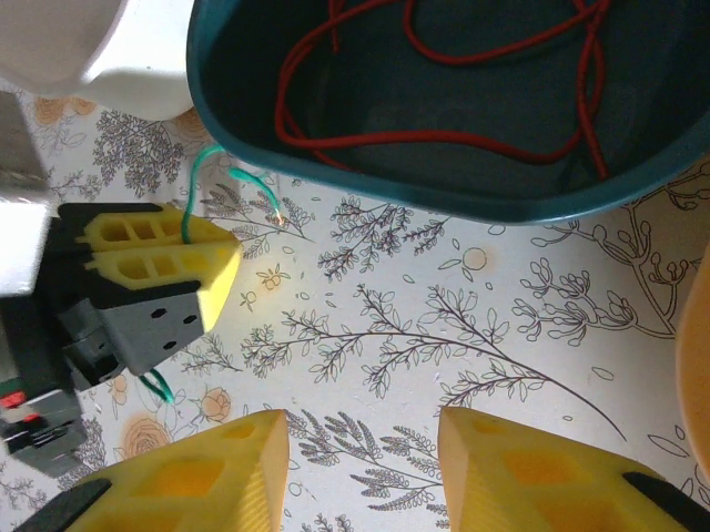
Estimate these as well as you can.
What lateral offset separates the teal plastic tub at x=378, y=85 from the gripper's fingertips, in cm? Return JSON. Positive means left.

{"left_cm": -0.9}

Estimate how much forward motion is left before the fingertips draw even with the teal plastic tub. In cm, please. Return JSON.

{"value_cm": 13.1}

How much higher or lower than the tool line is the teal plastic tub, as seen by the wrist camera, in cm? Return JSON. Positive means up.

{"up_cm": 6.3}

